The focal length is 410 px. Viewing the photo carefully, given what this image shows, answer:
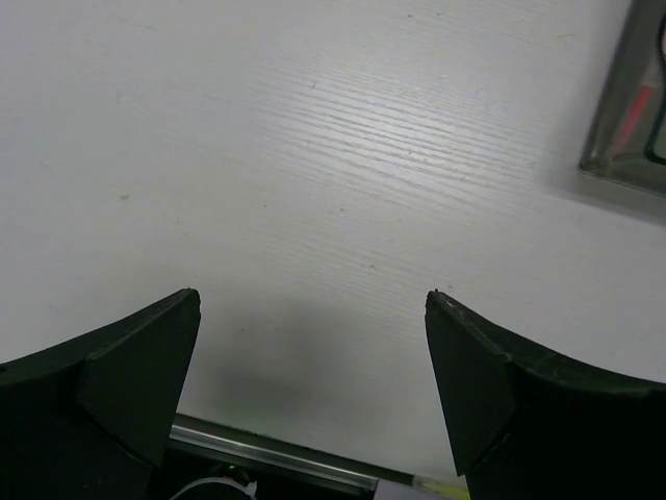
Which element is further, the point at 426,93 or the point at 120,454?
the point at 426,93

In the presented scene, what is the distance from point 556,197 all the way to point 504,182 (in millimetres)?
36

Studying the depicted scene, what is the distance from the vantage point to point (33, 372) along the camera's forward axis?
0.073m

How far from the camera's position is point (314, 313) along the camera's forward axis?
27.5 cm

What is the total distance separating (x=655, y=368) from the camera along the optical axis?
0.908 feet

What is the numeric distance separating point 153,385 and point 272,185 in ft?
0.579

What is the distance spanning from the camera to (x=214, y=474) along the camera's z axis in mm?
271

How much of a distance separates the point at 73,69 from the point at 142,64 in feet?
0.149

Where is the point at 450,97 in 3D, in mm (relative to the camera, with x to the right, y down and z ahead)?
(81, -101, 262)

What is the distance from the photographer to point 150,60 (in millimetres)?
262

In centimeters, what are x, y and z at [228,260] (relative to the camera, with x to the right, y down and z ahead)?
(-6.5, 0.5, 27.3)

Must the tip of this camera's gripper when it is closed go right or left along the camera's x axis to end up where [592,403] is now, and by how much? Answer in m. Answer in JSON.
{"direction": "right", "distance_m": 0.042}

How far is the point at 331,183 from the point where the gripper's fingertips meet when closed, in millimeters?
134

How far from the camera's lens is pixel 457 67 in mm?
261

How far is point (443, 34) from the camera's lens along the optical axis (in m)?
0.259

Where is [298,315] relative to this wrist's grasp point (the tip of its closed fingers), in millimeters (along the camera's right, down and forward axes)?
(-13, 24, 126)

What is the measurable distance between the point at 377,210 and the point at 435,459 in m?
0.178

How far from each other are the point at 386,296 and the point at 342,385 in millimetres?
69

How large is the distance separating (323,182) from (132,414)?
0.194m

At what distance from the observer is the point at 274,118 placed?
264 mm

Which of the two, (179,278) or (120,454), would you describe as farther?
(179,278)

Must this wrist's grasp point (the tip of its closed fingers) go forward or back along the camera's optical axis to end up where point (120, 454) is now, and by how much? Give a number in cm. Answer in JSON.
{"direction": "back", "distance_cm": 5.5}

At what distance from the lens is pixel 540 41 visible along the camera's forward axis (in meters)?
0.259

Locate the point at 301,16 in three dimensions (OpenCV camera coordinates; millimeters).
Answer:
(-15, -151, 258)
